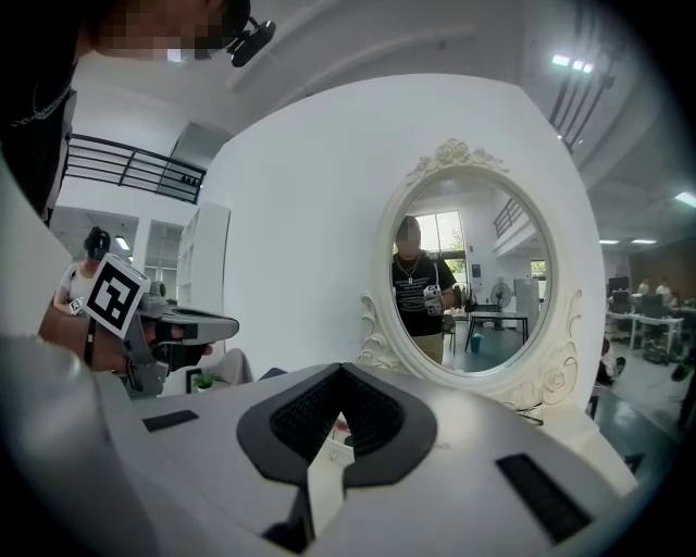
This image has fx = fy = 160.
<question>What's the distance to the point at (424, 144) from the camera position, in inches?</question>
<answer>16.8 in</answer>
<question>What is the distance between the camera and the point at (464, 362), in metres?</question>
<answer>0.363 m</answer>
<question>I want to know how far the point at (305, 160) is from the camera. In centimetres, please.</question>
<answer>70.7 cm</answer>
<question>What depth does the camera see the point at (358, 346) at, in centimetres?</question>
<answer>51.2 cm</answer>
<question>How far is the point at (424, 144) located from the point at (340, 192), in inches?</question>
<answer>13.6 in</answer>
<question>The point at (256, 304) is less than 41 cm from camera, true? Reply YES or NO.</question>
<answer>NO</answer>
